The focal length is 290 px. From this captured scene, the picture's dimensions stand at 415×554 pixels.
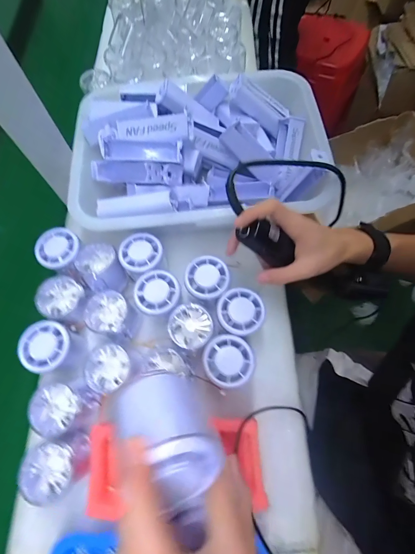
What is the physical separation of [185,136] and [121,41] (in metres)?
0.343

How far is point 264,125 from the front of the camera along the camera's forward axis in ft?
1.417

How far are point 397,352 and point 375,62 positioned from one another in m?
1.300

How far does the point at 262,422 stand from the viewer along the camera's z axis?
323 millimetres

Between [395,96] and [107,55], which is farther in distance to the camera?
[395,96]

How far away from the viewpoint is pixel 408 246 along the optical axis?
0.368 metres

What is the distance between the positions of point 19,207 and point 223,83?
45.4cm

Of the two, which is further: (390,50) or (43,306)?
(390,50)

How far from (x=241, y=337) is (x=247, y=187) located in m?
0.218

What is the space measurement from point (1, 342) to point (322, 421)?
0.632 metres

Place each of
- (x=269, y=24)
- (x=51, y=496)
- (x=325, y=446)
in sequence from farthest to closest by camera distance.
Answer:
(x=269, y=24), (x=325, y=446), (x=51, y=496)

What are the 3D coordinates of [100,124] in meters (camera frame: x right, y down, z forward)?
(-0.150, -0.214, 0.403)

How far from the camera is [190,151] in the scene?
0.402 m

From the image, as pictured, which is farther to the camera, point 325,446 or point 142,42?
point 142,42

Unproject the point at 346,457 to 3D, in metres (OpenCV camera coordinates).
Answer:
(0.208, 0.271, 0.431)

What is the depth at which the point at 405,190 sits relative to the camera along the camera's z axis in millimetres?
951

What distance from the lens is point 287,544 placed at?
30.5 centimetres

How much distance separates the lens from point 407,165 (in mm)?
958

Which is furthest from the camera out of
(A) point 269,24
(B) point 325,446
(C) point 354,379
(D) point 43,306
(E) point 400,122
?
(E) point 400,122

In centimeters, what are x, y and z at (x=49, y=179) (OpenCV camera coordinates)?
(-22.3, -13.8, 40.5)

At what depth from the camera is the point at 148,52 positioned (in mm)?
534

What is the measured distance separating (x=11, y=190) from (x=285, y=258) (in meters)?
0.544

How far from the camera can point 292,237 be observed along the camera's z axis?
1.075 feet
